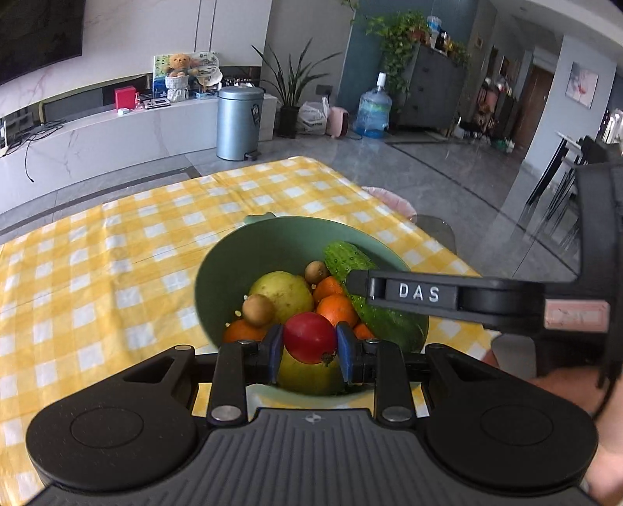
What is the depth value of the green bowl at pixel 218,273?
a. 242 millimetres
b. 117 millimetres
a
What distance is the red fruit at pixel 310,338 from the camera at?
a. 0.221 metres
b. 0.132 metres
b
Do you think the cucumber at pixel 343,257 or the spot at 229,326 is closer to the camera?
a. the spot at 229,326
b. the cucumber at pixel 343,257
a
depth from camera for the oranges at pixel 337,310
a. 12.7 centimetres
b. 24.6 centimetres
b
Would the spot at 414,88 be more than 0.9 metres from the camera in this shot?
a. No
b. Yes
b
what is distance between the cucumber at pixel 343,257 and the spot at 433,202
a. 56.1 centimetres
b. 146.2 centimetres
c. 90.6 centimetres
b
